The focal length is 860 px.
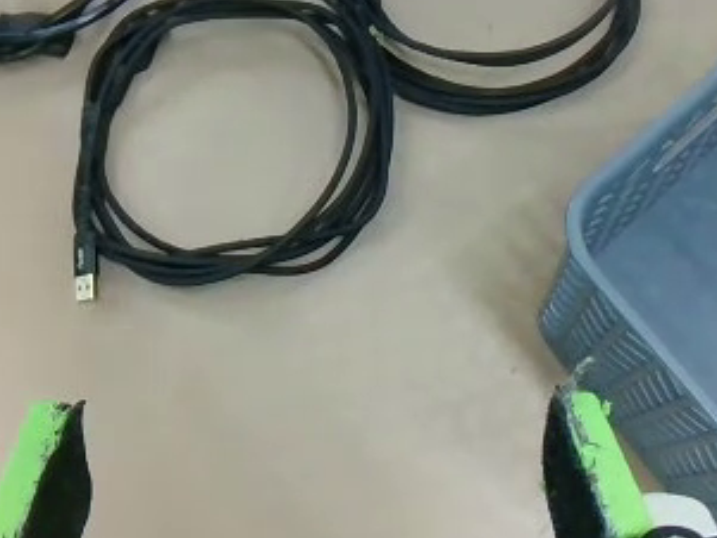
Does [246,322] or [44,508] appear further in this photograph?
[246,322]

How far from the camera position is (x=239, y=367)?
40.4cm

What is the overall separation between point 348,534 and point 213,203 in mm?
175

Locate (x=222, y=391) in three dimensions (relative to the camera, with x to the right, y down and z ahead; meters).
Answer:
(-0.064, 0.059, 0.401)

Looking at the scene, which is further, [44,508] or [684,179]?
[684,179]

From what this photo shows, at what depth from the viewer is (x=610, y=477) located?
112 mm

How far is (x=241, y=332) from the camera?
40.9 cm

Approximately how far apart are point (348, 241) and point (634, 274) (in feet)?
0.46

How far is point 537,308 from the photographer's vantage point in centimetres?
41.1

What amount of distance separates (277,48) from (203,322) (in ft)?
0.51

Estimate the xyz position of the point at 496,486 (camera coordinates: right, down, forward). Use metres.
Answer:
(0.064, 0.101, 0.387)

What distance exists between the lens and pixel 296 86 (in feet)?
1.46

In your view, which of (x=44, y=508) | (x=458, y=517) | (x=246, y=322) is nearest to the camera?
(x=44, y=508)

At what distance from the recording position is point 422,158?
43.3cm

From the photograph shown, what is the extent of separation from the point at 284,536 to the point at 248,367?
0.268ft

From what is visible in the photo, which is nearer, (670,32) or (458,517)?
(458,517)

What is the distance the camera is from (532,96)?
432 millimetres

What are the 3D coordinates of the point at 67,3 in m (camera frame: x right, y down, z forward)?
(-0.169, -0.152, 0.463)

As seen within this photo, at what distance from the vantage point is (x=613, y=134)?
0.43 meters

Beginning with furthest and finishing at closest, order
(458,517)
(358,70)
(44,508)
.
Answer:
(358,70)
(458,517)
(44,508)

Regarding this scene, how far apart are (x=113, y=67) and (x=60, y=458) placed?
34.8 cm

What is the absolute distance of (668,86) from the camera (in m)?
0.44

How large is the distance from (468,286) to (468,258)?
0.01 metres
